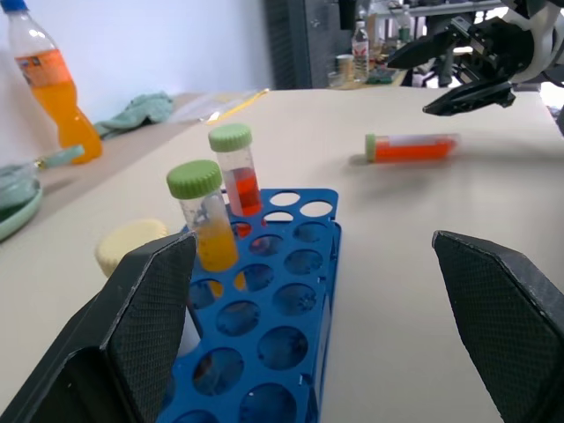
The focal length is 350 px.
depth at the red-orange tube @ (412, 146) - 42.6 cm
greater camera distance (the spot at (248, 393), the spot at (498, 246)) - The spot at (248, 393)
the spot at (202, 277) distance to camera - 23.8 cm
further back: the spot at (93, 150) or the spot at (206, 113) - The spot at (206, 113)
